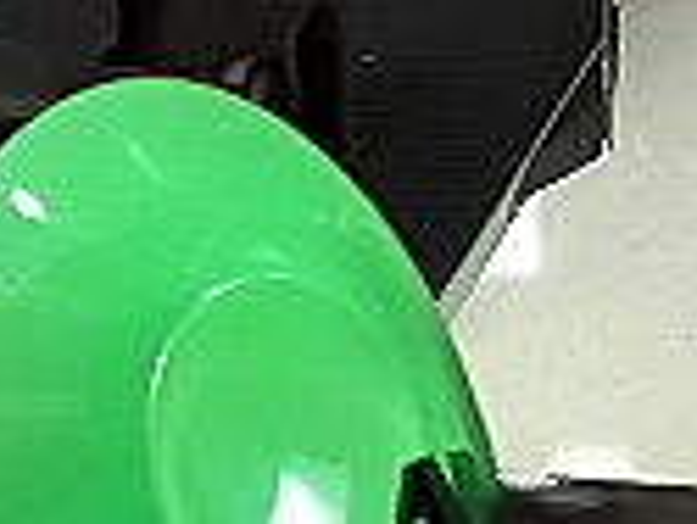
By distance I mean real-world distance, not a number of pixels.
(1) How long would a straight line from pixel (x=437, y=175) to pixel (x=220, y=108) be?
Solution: Looks like 263 mm.
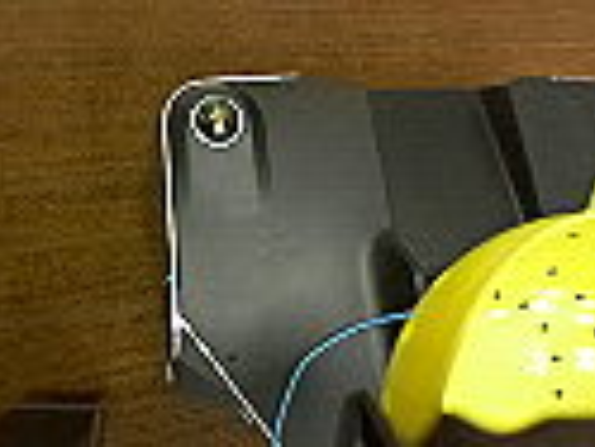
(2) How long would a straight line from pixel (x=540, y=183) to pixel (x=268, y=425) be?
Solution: Looks like 415 mm.
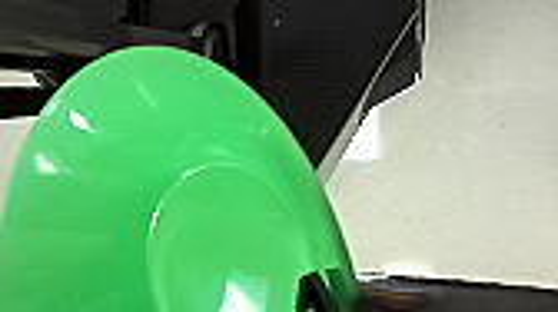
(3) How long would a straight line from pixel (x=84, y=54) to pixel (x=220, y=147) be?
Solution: Looks like 175 mm.
